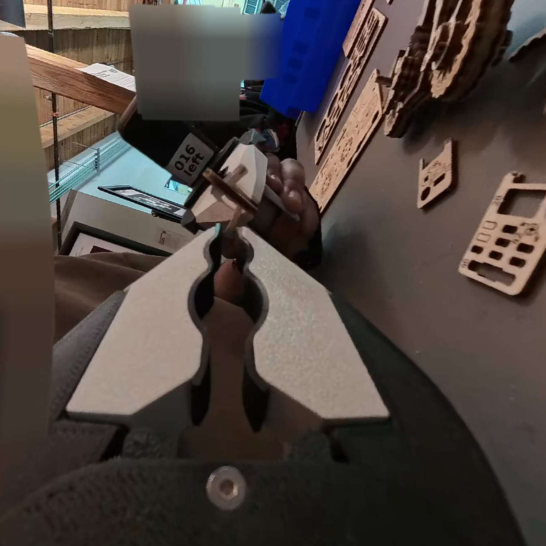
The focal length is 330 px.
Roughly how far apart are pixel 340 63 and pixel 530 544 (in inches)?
22.90

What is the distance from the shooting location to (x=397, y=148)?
0.23 meters

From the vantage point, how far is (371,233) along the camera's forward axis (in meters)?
0.23

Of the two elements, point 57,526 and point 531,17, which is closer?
point 57,526

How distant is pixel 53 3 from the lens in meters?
3.30

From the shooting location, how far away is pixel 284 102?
0.58 m

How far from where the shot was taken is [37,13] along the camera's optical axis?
276.6 cm

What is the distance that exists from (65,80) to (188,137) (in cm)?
213.4

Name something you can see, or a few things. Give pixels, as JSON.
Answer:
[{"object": "small wooden peg", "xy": [231, 223]}]

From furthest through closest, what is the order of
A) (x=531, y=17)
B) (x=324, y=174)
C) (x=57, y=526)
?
1. (x=324, y=174)
2. (x=531, y=17)
3. (x=57, y=526)

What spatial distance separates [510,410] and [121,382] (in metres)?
0.10

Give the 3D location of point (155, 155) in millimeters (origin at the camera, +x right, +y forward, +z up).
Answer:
(-104, 273, 104)

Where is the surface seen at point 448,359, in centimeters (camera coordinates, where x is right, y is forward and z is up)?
(6.1, 13.1, -3.0)

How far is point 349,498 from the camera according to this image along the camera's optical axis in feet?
0.17

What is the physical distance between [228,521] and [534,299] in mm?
103

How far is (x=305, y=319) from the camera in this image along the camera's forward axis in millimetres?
88

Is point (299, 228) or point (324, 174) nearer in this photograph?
point (299, 228)

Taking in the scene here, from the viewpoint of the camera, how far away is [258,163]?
7.69 inches
